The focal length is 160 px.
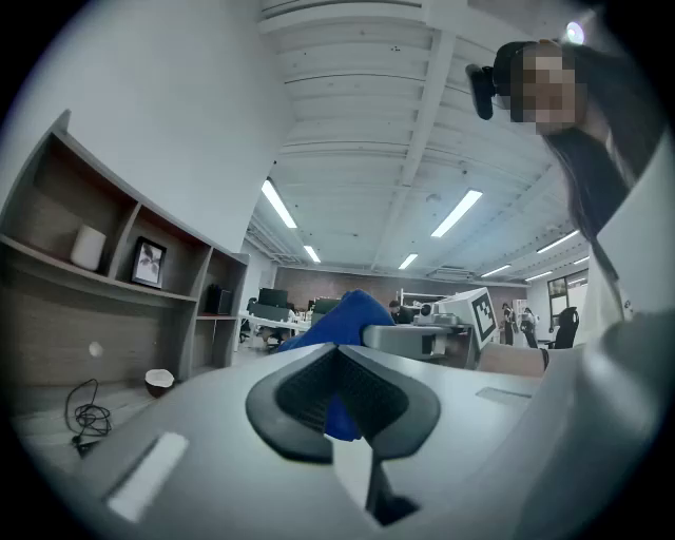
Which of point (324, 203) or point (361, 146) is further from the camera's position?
point (324, 203)

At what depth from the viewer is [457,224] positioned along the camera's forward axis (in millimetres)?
2659

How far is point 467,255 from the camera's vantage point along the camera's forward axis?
12.273 ft

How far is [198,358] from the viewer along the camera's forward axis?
0.56 metres

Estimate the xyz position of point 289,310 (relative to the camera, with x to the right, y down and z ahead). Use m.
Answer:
(-0.870, 0.782, 2.835)

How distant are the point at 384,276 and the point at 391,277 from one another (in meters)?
0.25

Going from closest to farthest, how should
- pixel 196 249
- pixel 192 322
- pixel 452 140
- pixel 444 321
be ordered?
pixel 444 321
pixel 192 322
pixel 196 249
pixel 452 140

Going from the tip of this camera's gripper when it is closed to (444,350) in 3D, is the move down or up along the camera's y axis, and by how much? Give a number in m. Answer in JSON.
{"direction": "down", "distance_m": 0.043}

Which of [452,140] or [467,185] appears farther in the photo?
[467,185]

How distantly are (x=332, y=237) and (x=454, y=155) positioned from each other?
9.920 ft

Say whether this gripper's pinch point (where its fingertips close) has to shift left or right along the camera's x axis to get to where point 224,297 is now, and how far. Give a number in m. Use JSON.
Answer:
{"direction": "left", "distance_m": 0.540}

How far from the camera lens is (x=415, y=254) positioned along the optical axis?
3.75m

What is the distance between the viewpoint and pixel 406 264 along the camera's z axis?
4.17 m

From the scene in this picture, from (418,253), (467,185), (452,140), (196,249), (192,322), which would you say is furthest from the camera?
(418,253)

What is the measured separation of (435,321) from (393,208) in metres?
2.64

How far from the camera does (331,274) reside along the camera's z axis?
5.23 m

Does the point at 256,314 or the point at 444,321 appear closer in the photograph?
the point at 444,321

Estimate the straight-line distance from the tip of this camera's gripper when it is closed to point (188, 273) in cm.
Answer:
71.7

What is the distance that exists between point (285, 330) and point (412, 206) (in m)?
3.38

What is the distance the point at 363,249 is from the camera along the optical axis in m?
4.40

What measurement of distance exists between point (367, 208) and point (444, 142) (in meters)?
1.62

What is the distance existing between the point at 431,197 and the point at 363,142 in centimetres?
107.9

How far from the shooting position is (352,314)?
6.53 inches

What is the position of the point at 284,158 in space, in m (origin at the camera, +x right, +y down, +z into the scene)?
(-0.723, -1.530, 1.894)

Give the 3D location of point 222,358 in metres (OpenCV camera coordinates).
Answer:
(-0.579, 0.454, 0.640)

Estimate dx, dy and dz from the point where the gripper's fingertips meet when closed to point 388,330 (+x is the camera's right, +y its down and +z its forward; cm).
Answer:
(4.4, 0.9, 3.9)

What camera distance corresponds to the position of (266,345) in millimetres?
3480
